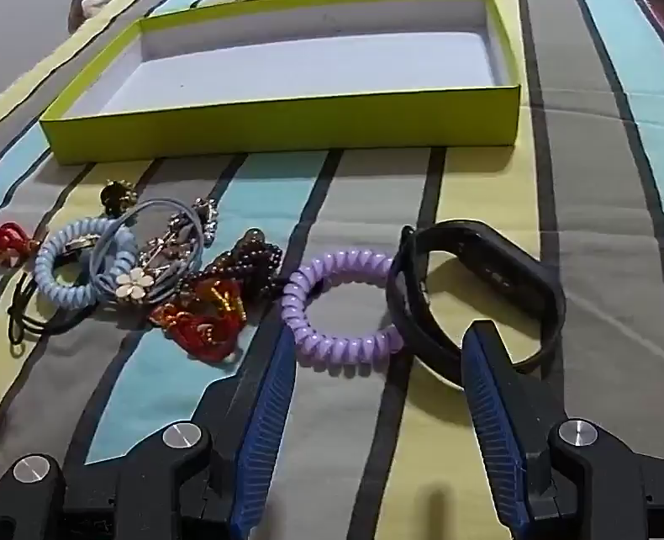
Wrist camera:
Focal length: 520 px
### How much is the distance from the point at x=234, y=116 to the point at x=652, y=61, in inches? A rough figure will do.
~10 inches

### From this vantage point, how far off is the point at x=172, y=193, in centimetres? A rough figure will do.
~26 centimetres

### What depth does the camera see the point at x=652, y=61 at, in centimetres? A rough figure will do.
~27 centimetres

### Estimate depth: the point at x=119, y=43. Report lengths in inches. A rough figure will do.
~14 inches

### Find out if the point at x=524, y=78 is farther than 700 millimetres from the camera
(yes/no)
no

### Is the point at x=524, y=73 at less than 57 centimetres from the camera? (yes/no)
yes

